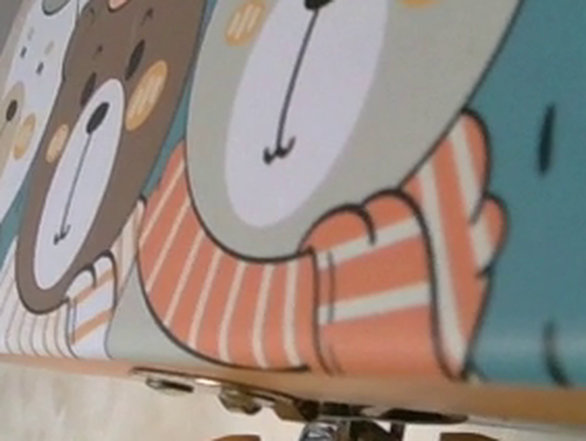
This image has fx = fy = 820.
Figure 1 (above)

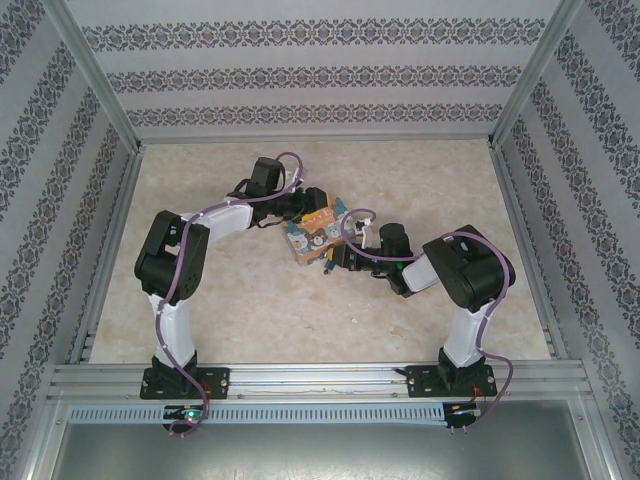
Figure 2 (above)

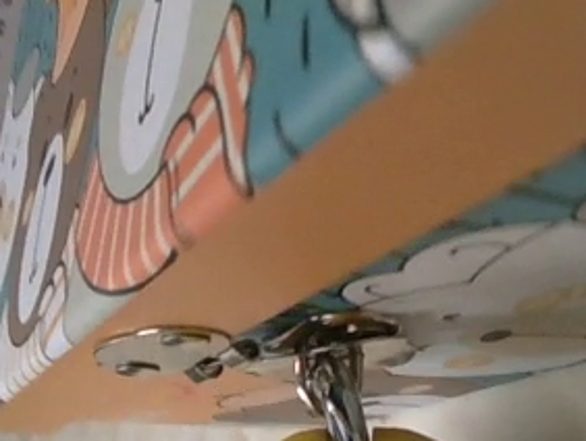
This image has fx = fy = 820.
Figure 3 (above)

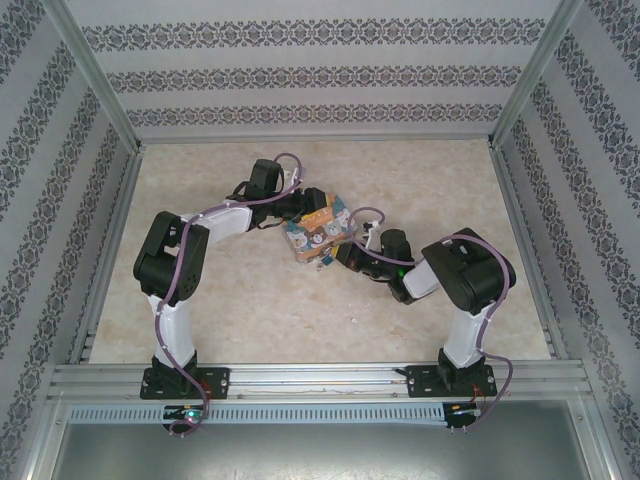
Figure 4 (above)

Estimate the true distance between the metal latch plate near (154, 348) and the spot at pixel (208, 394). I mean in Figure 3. around 2.9 cm
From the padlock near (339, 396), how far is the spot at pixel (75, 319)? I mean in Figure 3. around 2.9 cm
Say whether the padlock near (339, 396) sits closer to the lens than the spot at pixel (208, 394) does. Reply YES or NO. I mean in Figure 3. YES
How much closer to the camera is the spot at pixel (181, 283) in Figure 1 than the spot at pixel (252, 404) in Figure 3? 5.8 cm
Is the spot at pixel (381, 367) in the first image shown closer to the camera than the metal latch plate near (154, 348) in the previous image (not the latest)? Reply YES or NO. YES
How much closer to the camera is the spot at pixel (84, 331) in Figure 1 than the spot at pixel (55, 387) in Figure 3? 2.3 cm
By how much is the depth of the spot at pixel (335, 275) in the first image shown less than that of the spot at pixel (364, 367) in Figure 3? 5.7 cm
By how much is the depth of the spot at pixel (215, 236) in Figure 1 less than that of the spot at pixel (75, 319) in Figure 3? 2.0 cm
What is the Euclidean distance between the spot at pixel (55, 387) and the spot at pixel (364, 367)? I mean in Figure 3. around 4.0 cm
